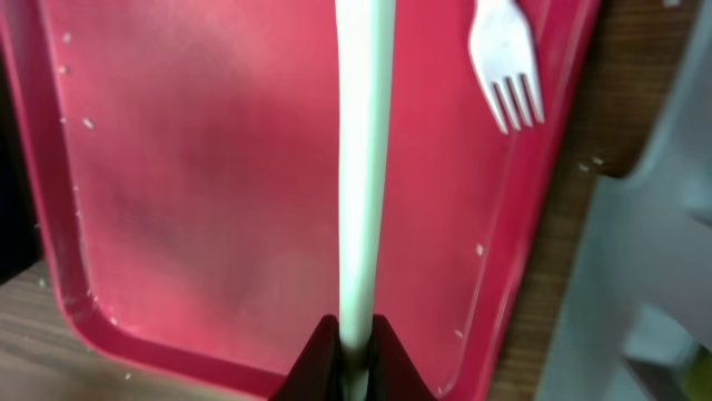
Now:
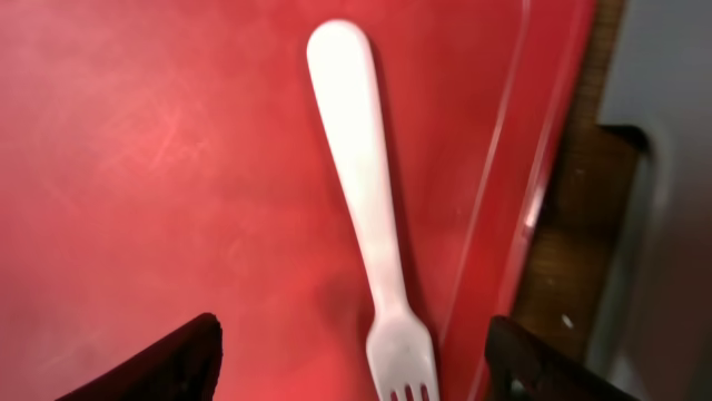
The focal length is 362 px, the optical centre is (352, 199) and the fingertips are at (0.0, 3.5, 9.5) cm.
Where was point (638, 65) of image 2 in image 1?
out of view
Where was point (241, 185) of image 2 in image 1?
out of view
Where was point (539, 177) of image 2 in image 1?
out of view
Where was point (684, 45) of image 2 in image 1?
out of view
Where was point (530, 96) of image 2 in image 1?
out of view
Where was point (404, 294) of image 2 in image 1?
out of view
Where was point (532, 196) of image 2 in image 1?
out of view
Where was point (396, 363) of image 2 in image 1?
[496, 58]
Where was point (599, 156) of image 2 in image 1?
out of view
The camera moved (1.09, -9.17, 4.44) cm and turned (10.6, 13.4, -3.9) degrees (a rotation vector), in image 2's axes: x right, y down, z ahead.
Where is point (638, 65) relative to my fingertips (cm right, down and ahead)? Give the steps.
In image 1: out of view, so can't triangulate
Estimated depth ≈ 12.2 cm
Right of the camera ≈ 9.8 cm
Down from the camera ≈ -4.6 cm
From the fingertips = (right, down, depth) − fingertips = (9.8, -4.6, 12.2) − (0.0, 3.5, 9.5) = (9.8, -8.1, 2.7) cm
Would closing now pinch that exact spot? no
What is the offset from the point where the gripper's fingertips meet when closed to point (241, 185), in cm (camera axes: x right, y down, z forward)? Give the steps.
In image 1: out of view, so can't triangulate
Estimated depth ≈ 13.5 cm
Right of the camera = (x − centre x) × depth ÷ focal length = (241 − 352) × 13.5 ÷ 362 = -4.1 cm
Down from the camera = (y − centre y) × depth ÷ focal length = (185 − 199) × 13.5 ÷ 362 = -0.5 cm
From the fingertips = (right, down, depth) − fingertips = (-4.1, -0.5, 13.5) − (0.0, 3.5, 9.5) = (-4.1, -4.0, 4.0) cm
Would closing now pinch that exact spot? no
